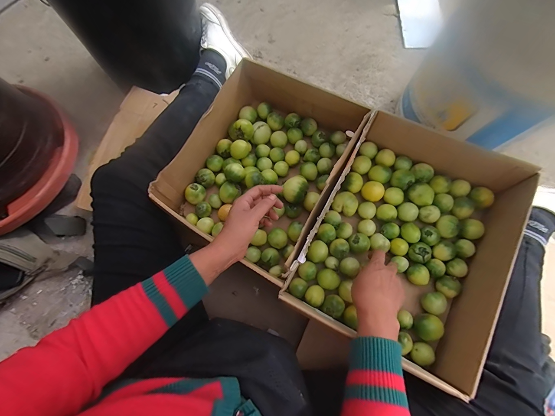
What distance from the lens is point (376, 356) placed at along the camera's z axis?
0.304 metres

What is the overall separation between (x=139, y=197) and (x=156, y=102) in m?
0.288

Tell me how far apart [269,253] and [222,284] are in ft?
0.411

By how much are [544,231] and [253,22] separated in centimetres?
86.9

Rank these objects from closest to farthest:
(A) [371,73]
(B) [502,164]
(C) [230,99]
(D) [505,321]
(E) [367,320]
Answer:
(E) [367,320]
(D) [505,321]
(B) [502,164]
(C) [230,99]
(A) [371,73]

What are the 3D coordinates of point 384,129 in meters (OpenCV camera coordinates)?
(0.200, -0.147, 0.493)

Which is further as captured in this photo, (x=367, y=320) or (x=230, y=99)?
(x=230, y=99)

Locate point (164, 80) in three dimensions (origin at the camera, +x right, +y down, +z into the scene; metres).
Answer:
(-0.272, -0.306, 0.632)

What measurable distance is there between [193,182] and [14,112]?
34.7 cm

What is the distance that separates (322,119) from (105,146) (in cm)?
45.5

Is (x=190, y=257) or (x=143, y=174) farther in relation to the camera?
(x=143, y=174)

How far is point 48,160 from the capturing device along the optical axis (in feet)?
1.781

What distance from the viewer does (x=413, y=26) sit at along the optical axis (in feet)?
2.566

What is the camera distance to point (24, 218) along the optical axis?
1.663 ft

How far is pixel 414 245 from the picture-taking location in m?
0.465

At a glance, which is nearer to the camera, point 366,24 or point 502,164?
point 502,164

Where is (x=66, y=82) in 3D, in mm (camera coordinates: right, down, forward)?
(-592, -351, 739)

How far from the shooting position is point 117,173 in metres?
0.436

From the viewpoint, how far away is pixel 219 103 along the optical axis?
0.490 meters

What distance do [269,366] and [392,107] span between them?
67.9 centimetres

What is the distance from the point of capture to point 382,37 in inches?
30.37

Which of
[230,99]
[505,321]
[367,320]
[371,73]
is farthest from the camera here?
[371,73]

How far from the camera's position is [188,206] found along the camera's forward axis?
54.5cm
